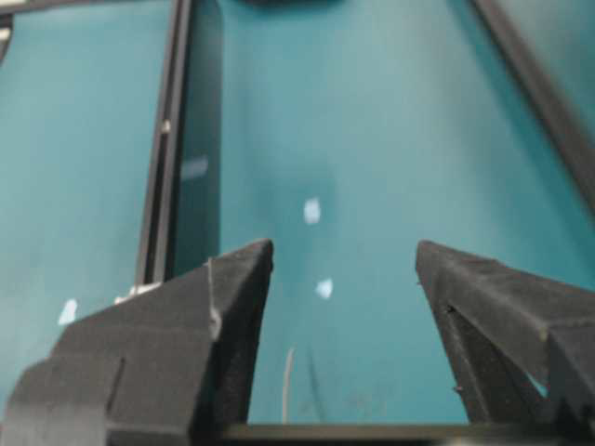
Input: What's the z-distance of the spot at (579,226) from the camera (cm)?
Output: 41.9 cm.
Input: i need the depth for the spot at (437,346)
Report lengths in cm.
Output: 37.1 cm.
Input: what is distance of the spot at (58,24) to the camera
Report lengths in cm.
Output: 68.0 cm.
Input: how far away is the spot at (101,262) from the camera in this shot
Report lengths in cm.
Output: 44.7 cm.
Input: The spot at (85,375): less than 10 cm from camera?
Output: Yes.
